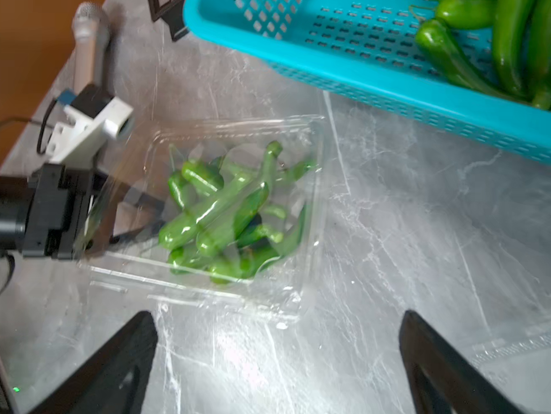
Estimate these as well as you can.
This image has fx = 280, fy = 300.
[request] Which way do you shift the gripper sideways to narrow the gap between it and the container located at (156, 157)?
[reply] Left
[request] Would moving the gripper ahead by 400mm carry its fingertips past the container located at (156, 157)? Return a boolean.
[reply] True
